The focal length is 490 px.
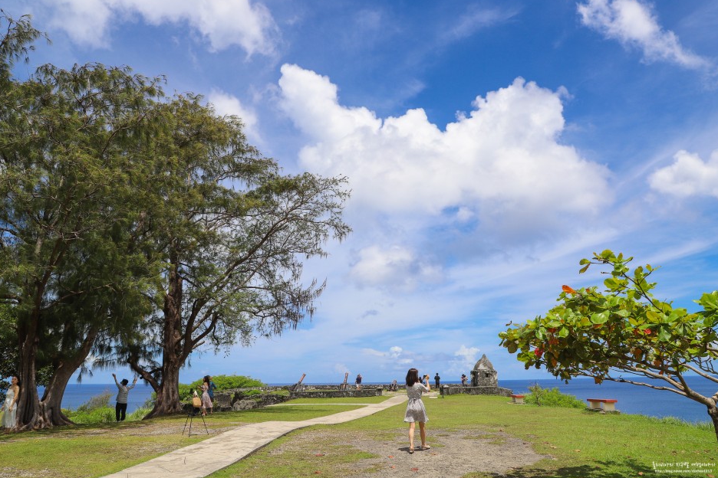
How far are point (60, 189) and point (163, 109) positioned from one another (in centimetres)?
622

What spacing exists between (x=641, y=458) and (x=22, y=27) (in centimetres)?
2046

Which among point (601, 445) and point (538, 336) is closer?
point (538, 336)

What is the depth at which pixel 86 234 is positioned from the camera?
1449 centimetres

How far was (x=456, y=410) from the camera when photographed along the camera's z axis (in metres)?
19.6

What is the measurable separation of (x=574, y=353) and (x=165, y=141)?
17353 millimetres

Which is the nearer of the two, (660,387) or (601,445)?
(660,387)

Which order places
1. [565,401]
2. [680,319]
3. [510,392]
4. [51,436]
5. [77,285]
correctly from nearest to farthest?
1. [680,319]
2. [51,436]
3. [77,285]
4. [565,401]
5. [510,392]

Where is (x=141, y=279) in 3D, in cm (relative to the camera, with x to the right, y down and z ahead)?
(-693, 128, 1560)

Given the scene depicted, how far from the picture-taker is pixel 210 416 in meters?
18.8

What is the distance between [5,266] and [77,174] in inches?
120

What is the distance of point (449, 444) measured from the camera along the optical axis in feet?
34.5

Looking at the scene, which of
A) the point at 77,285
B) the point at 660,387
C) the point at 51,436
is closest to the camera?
the point at 660,387

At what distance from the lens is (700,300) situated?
511cm

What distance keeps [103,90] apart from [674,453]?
63.5 feet

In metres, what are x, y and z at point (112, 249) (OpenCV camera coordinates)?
(-7.69, 0.32, 15.25)

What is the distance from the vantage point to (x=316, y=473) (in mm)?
7847

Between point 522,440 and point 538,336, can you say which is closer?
point 538,336

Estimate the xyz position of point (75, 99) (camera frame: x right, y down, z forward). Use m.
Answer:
(-9.82, -4.85, 16.93)

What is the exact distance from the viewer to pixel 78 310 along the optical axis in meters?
17.0

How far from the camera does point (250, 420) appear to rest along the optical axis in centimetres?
1654

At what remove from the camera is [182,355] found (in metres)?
22.4

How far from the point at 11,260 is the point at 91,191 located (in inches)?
109
